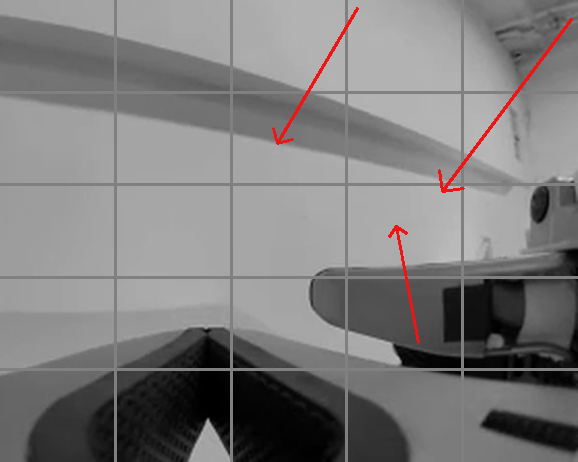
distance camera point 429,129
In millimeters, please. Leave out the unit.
1632
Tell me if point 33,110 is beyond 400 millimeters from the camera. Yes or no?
yes
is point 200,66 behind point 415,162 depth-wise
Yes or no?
no
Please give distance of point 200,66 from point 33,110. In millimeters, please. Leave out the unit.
497
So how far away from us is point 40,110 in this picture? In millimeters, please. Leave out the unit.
613
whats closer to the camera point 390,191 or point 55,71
point 55,71
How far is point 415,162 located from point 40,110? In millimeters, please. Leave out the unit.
1833
